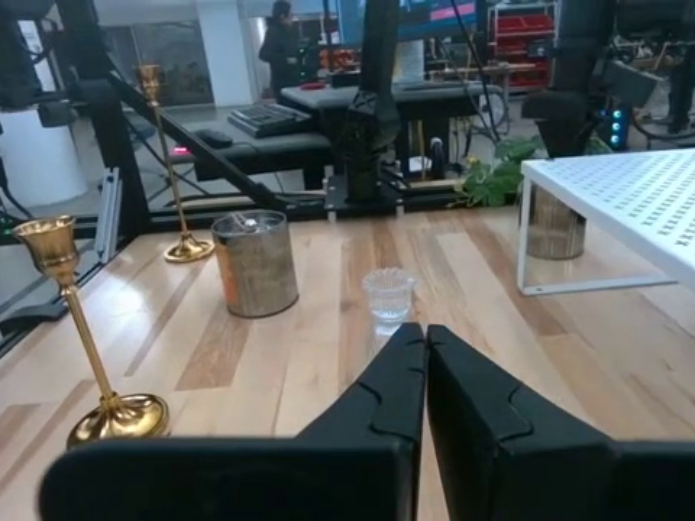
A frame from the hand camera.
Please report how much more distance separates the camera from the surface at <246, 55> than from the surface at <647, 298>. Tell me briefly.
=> Estimated 316.1 cm.
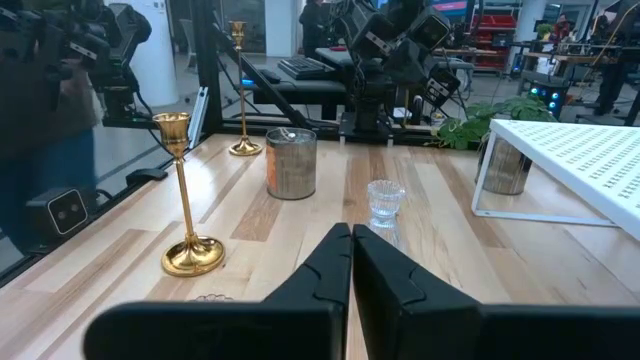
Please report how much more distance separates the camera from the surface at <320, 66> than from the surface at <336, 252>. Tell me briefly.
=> Estimated 116.3 cm.
